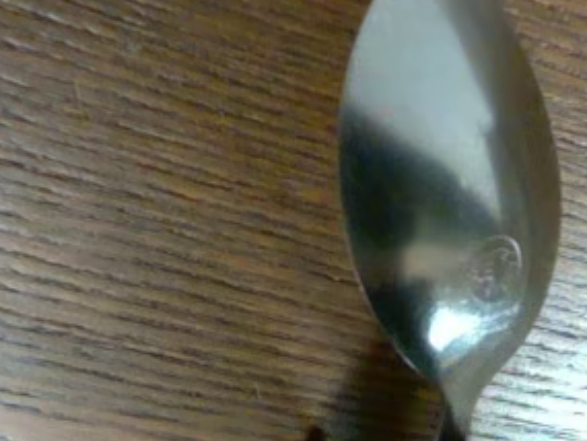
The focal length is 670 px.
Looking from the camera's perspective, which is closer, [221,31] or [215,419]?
[221,31]

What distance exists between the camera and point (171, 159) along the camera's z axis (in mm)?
78

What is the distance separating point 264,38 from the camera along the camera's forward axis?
71mm

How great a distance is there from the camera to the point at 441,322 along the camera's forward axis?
0.245 ft

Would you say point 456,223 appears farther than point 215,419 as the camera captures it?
No

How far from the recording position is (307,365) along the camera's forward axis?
0.089 m

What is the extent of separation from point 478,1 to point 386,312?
35 mm

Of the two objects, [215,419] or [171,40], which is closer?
[171,40]

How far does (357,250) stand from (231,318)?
0.067 ft

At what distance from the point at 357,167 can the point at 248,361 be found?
0.108 ft

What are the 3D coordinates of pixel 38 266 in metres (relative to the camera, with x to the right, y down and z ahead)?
(-0.030, 0.006, 0.084)

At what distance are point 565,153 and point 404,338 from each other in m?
0.029

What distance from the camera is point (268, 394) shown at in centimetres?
9.1

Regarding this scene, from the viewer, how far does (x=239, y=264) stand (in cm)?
8.3

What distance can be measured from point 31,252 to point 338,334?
1.49 inches

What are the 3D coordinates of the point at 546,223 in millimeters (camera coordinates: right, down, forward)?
(30, 0, 75)

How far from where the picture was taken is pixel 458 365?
3.07 inches

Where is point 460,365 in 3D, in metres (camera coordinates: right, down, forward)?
(0.020, 0.018, 0.078)

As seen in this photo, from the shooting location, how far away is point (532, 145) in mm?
70

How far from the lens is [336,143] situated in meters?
0.076
